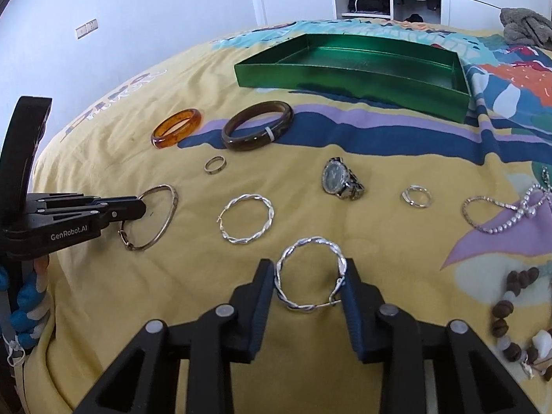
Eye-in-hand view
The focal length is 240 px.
Is the breadth of the watch smaller than 50 millimetres? (yes/no)
Yes
Identify whichever of the green tray and the watch lies farther from the camera.
The green tray
How far do you reckon the green tray at [349, 75] is from the watch at [342, 180]?
140 millimetres
